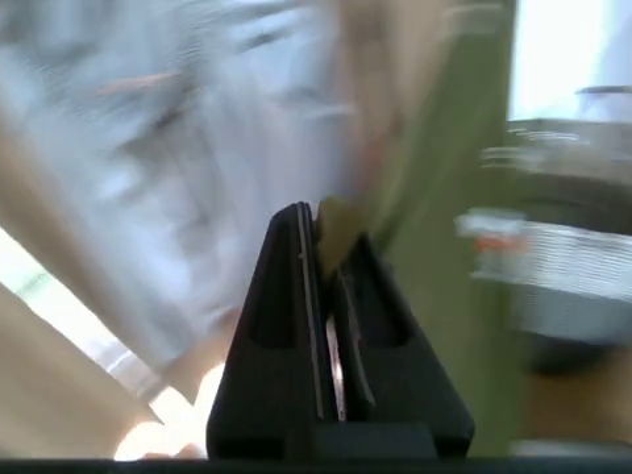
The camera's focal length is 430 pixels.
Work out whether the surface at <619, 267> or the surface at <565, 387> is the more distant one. surface at <565, 387>
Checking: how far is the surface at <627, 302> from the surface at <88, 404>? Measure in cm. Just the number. 106.5
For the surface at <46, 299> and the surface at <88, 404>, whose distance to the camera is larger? surface at <88, 404>
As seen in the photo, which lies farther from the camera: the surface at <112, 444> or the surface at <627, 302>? surface at <112, 444>
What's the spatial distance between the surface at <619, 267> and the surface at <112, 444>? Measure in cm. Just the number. 110.2
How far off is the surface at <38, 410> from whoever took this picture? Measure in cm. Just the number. 80.1
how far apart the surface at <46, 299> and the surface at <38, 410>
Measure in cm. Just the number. 27.8
